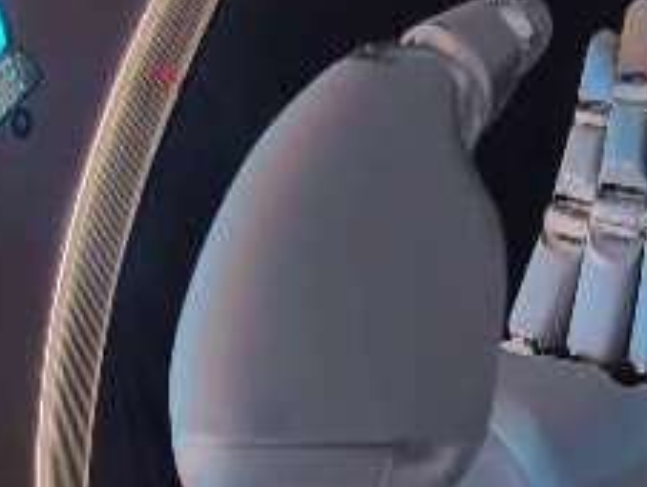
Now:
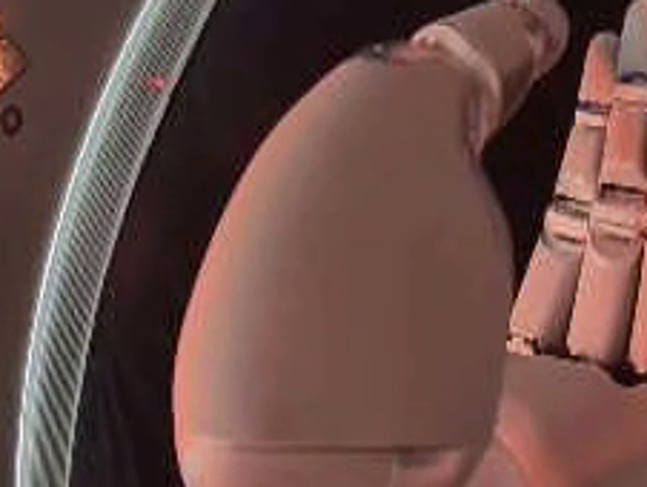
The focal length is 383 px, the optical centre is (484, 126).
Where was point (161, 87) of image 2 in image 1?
[169, 82]
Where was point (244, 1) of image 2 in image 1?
out of view
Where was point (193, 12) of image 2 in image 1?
[198, 6]
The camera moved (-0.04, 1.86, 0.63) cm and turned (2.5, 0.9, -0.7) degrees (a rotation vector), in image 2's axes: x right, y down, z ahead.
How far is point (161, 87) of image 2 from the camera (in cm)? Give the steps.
Match in image 1: (169, 82)
Lens distortion: too large to triangulate
Estimated depth ~ 109.0 cm
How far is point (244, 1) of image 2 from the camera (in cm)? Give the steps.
Match in image 1: out of view, so can't triangulate
Estimated depth ~ 123.1 cm
